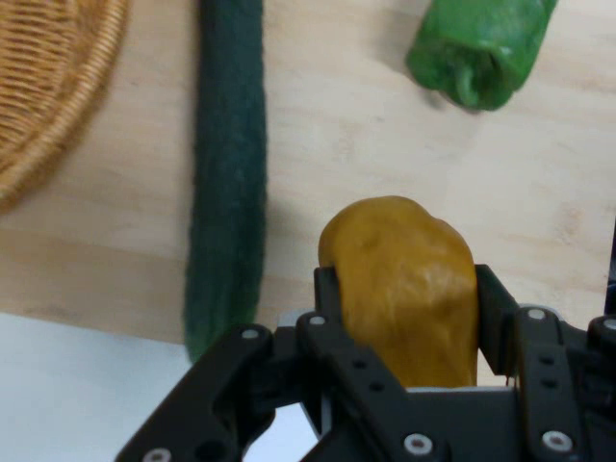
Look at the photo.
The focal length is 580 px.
Query: So how far away from us is the fruit at (409, 290) in this picture?
Result: 6.6 inches
Query: Depth reading at the board at (385, 145)?
Result: 13.3 inches
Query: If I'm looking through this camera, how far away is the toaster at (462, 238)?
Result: not found
Query: Give the pixel coordinates of a cucumber.
Result: (228, 184)
